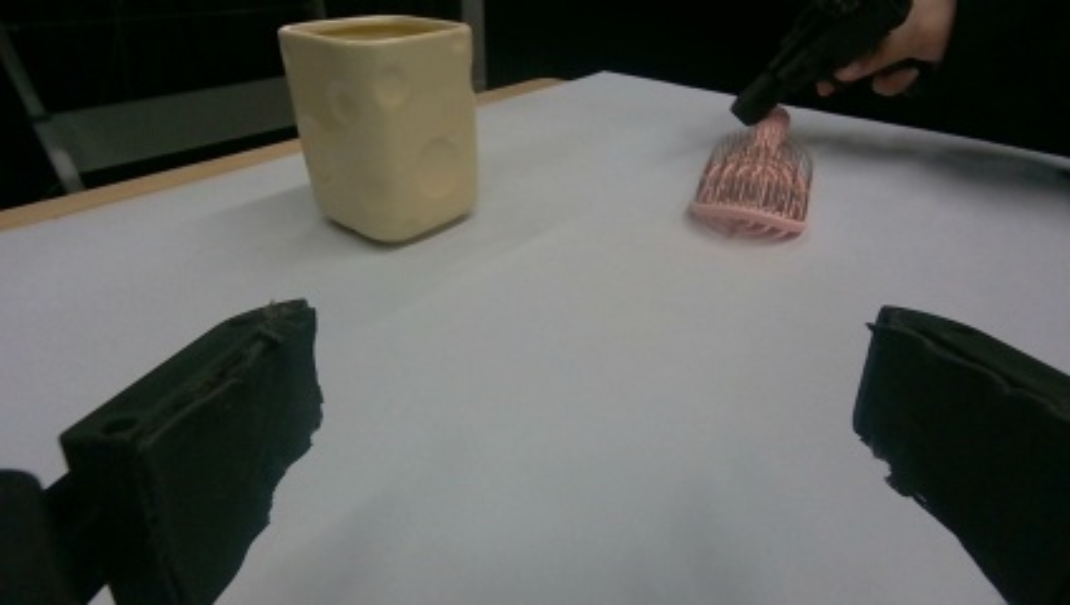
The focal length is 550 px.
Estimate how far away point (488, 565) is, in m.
0.160
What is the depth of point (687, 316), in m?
0.267
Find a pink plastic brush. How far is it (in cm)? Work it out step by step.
Position in the image: (753, 197)
Edge pixels: (708, 164), (810, 177)
Size in pixels = sqrt((810 - 708)^2 + (177 - 164)^2) = 103 px
True size ≈ 6.6 cm
Distance from the camera = focal length * true size / size in pixels = 550 * 6.6 / 103 = 35.2 cm
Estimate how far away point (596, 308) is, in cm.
27.1
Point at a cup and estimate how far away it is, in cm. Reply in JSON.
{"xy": [377, 69], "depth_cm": 25.8}
